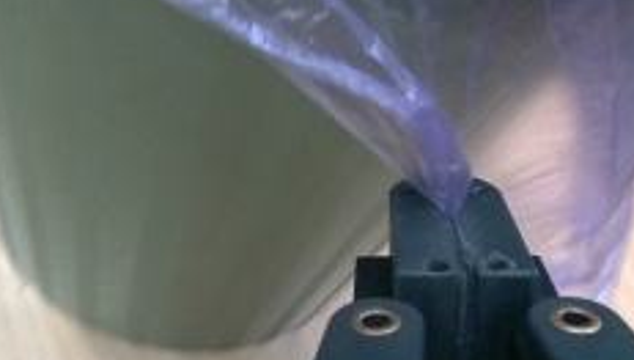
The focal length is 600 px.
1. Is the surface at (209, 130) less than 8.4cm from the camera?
no
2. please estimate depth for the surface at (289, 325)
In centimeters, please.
23.5cm
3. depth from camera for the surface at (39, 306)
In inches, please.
8.8in
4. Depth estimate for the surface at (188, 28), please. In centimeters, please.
10.2cm
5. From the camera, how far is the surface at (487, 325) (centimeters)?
7.6cm
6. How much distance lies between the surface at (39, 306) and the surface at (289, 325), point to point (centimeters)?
8.9cm
